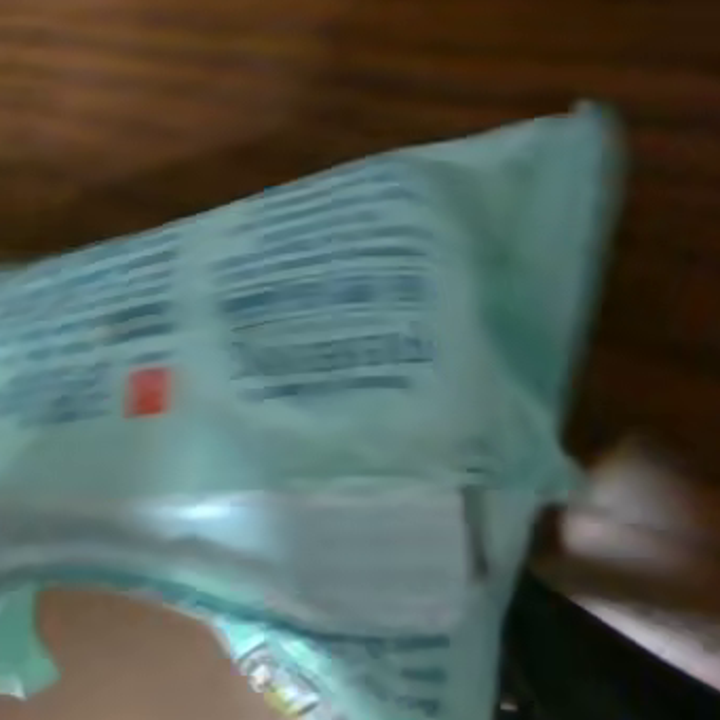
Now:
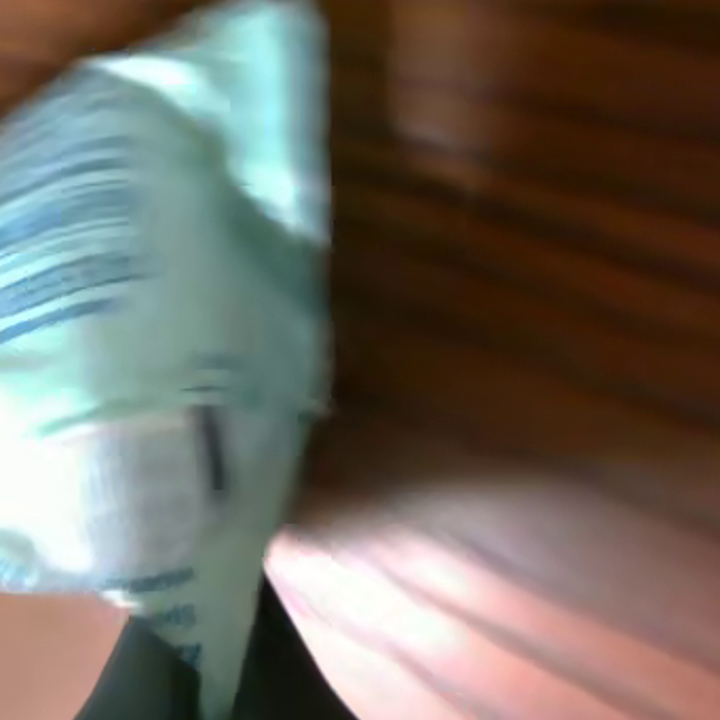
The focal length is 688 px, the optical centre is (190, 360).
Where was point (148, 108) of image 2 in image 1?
moved
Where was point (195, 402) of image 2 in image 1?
moved
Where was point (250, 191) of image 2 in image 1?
moved
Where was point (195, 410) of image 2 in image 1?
moved
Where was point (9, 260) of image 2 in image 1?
moved
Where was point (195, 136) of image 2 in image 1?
moved
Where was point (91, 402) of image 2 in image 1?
moved
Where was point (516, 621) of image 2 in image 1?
out of view
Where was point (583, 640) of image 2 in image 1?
out of view
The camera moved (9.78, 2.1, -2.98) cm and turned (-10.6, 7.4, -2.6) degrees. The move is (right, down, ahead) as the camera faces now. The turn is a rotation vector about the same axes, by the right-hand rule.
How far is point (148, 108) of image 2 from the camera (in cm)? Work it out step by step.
In image 1: it moved, so can't triangulate
Depth by eye: about 7.8 cm
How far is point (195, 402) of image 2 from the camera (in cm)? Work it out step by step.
In image 1: it moved, so can't triangulate
Depth by eye: about 7.2 cm
